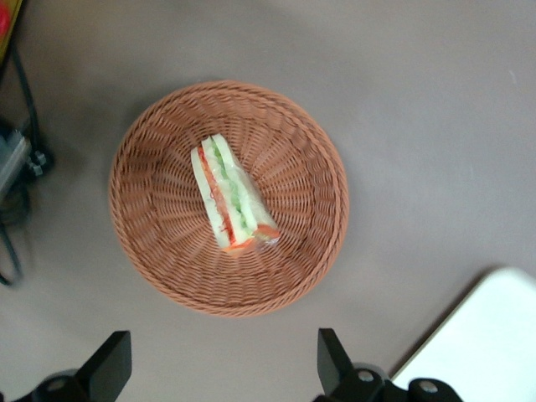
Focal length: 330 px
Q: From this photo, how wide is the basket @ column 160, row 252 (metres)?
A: 0.290 metres
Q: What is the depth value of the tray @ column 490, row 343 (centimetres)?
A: 47.0 centimetres
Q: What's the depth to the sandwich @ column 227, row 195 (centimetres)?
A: 34.4 centimetres
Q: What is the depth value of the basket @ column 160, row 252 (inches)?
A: 17.3 inches
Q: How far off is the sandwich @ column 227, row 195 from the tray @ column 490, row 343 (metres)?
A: 0.441 metres
